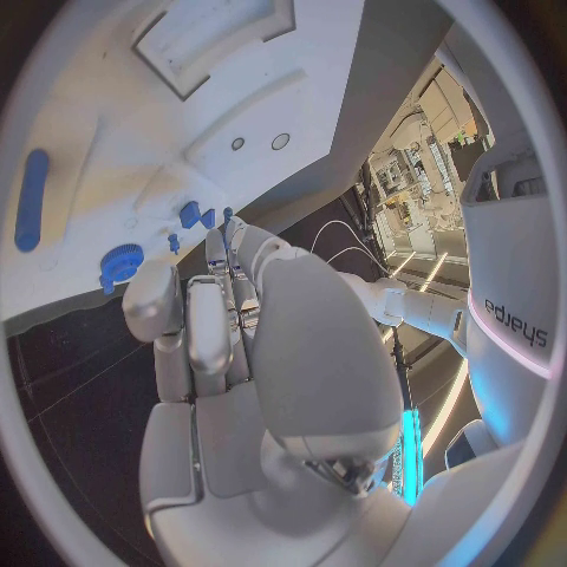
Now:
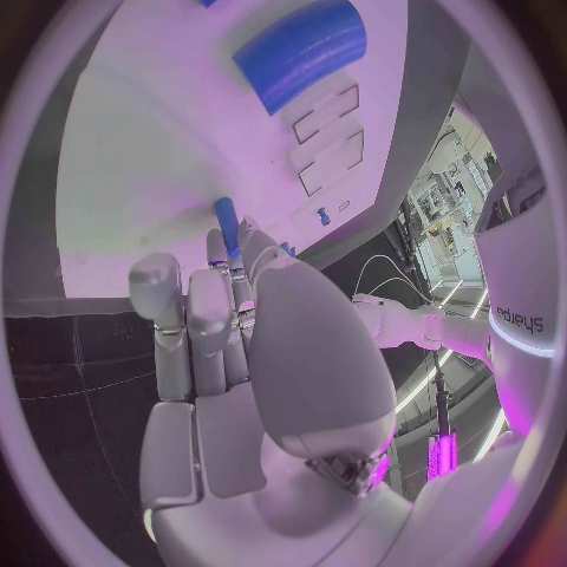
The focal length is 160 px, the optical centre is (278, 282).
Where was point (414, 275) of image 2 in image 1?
[371, 245]
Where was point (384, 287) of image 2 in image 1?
[342, 255]
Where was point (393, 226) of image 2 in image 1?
[352, 193]
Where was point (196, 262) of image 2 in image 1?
[69, 253]
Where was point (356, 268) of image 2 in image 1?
[310, 236]
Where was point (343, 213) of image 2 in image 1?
[285, 159]
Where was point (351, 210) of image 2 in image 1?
[298, 158]
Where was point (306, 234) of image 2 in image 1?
[231, 190]
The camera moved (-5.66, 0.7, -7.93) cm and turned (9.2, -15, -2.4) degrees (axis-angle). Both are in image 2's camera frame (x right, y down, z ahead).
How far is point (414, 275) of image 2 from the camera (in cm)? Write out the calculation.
Same point in image 1: (371, 245)
Lens distortion: too large to triangulate
Depth by eye: about 59.2 cm
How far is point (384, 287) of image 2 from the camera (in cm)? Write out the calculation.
Same point in image 1: (342, 255)
Lens distortion: too large to triangulate
Depth by eye: about 66.8 cm
